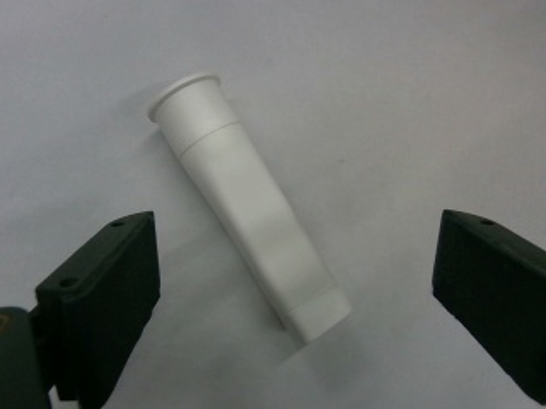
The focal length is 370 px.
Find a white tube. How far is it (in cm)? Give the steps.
Pixel: (251, 205)
Opposite edges: (174, 82), (331, 326)
Span in pixels = √((331 - 174)² + (326 - 82)²) = 290 px
Real span ≈ 8.7 cm
Depth = focal length × real span / span in pixels = 370 × 8.7 / 290 = 11.1 cm
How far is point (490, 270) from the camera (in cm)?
7.7
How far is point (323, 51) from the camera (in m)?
0.151
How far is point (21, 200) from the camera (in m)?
0.119
